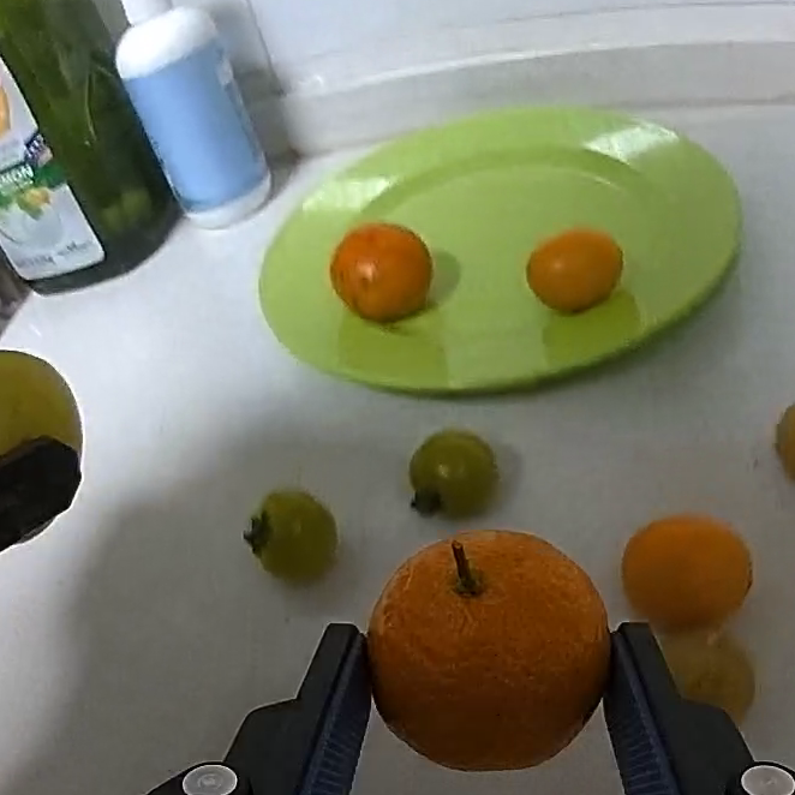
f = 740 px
**Question:** Taking the green plate at (485, 189) as the reference, is the orange at (485, 627) closer or farther from the camera's point of view?
**Answer:** closer

**Question:** Is the orange at (485, 627) small enough across to fit between gripper fingers set to 0.02 metres? Write 1 for yes and 0 for no.
**Answer:** 0

**Question:** To get the orange at (485, 627) to the green plate at (485, 189), which way does it have to go in the frame: down or up?
**Answer:** up

